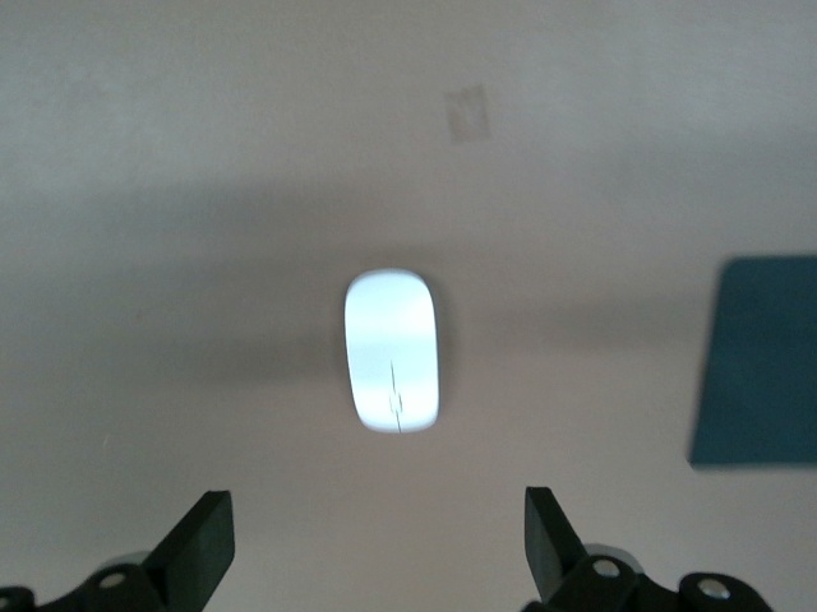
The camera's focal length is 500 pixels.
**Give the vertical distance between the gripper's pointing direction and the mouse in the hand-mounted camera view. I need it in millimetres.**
In end-effector coordinates, the vertical delta from the gripper's pointing axis to the mouse is 22 mm up.

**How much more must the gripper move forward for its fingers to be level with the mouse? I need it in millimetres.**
The along-axis distance from the fingertips to the mouse works out to 162 mm.

